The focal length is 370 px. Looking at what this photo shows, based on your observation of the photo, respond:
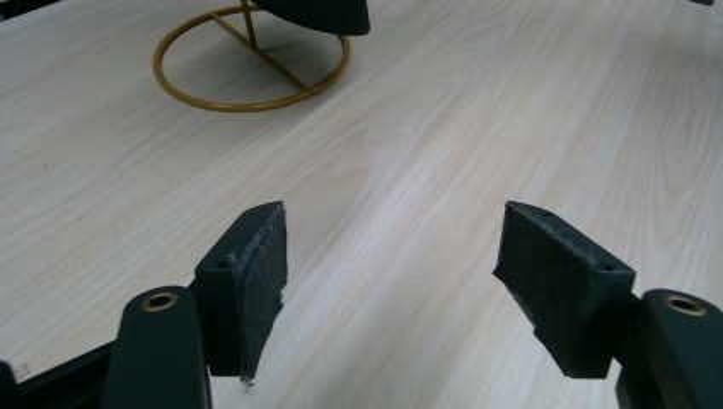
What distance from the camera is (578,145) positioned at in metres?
0.26

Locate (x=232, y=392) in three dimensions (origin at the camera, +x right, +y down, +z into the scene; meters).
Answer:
(-0.054, 0.081, 0.156)

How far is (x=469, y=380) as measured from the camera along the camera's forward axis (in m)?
0.16

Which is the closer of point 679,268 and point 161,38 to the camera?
point 679,268

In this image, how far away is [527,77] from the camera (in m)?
0.30

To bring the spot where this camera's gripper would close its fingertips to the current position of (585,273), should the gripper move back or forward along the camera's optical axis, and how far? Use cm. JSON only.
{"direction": "back", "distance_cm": 4.2}

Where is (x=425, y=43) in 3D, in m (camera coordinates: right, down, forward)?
(0.059, -0.144, 0.329)

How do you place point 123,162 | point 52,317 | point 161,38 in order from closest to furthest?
point 52,317, point 123,162, point 161,38

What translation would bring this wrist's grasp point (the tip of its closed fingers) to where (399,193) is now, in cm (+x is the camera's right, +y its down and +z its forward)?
(1.4, -1.3, 11.2)

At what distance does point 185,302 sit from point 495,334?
0.495ft

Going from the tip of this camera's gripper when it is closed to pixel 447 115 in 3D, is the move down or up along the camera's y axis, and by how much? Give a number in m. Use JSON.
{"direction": "up", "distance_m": 0.072}

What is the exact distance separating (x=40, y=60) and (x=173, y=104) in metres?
0.13

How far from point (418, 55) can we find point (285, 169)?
0.17 meters

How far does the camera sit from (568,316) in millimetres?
75

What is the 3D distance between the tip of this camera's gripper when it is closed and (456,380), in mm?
92

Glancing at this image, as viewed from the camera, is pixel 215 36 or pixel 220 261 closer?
pixel 220 261

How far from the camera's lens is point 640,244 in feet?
0.68

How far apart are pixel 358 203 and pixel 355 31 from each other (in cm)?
11.6

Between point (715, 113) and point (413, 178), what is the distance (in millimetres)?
249

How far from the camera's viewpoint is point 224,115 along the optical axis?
0.26 metres

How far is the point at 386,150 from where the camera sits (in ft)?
0.81

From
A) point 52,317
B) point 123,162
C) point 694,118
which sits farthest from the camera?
point 694,118

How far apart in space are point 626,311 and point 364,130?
8.15 inches

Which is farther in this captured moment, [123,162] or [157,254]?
[123,162]

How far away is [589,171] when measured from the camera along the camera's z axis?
241 mm

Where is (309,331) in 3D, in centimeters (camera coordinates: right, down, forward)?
(-2.4, 6.0, 17.3)

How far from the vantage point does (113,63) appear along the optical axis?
29.7 cm
